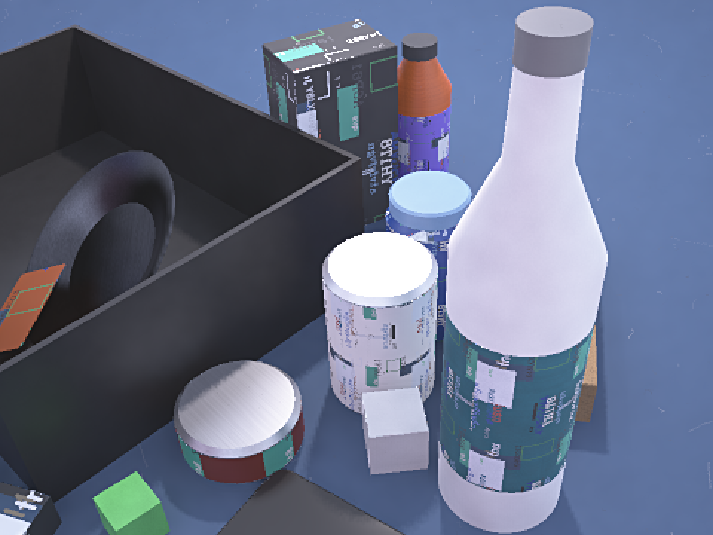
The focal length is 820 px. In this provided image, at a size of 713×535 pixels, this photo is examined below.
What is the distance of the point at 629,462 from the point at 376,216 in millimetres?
314

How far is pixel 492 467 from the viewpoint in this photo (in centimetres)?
45.7

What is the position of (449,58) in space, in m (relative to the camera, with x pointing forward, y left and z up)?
(0.999, -0.111, 0.250)

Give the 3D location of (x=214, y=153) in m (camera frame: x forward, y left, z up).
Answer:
(0.744, 0.129, 0.103)

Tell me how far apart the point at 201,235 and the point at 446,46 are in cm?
45.2

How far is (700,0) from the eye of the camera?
109.6cm

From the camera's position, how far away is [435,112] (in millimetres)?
719

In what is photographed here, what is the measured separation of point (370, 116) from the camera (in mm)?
678

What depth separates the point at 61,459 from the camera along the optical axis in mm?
508

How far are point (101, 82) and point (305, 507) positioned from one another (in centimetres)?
52.8

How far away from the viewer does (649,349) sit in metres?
0.61

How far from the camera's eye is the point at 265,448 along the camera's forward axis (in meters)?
0.51

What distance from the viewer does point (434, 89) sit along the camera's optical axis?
71.0 centimetres
